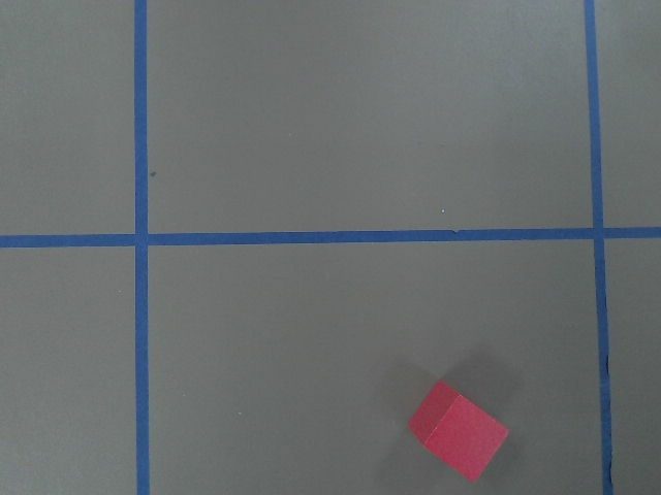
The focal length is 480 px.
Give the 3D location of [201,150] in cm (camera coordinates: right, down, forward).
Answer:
(-10.9, -8.5, 40.7)

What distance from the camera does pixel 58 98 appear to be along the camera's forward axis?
0.398 m

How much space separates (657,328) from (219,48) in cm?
46.6

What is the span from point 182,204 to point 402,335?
0.219m

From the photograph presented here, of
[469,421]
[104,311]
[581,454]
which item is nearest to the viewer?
[469,421]

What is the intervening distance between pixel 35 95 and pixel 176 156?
12.5 centimetres

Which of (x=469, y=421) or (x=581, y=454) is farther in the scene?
(x=581, y=454)

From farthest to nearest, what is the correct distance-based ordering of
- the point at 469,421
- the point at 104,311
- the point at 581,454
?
1. the point at 581,454
2. the point at 104,311
3. the point at 469,421

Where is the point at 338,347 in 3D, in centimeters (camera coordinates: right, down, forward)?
(0.7, 8.4, 41.2)

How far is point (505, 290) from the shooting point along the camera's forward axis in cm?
42.7

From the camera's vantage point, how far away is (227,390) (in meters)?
0.403

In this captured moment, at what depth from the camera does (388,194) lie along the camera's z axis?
420 millimetres

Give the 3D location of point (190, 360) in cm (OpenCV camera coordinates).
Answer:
(-11.7, 9.3, 40.1)

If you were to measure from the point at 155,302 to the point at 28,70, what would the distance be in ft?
0.722

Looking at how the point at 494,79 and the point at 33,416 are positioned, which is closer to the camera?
the point at 33,416

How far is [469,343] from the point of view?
1.388 ft

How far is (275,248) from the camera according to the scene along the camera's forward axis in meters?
0.410

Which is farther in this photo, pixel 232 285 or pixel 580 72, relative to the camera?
pixel 580 72

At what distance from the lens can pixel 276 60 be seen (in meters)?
0.414

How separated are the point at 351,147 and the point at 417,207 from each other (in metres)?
0.078

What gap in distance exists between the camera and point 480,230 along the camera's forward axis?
427 mm

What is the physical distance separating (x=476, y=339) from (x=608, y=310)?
127 mm

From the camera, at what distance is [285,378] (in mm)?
407
